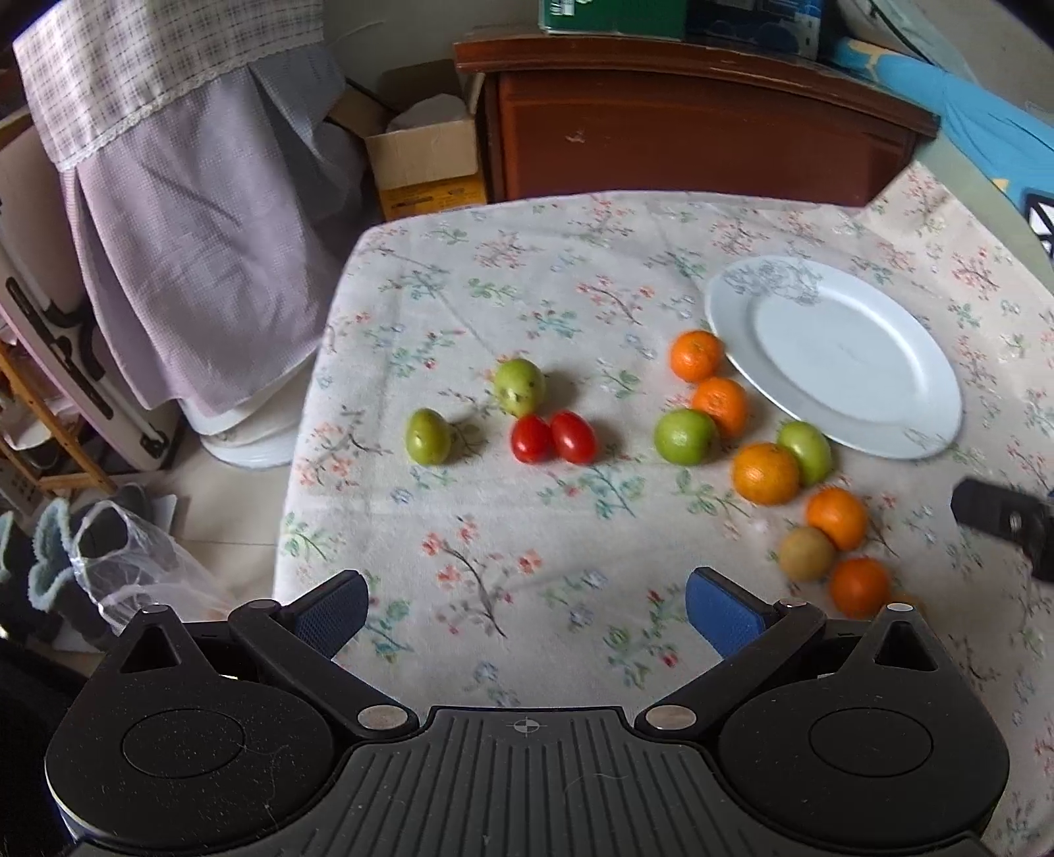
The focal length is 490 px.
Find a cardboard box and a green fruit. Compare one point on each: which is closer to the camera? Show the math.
Cardboard box: at (426, 171), depth ≈ 48.6 cm
Green fruit: at (686, 432), depth ≈ 22.7 cm
Depths: 22.7 < 48.6
Answer: green fruit
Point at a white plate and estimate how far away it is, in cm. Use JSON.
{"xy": [832, 349], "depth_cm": 28.9}
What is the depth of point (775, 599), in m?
0.20
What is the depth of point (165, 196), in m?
0.35
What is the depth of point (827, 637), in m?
0.08
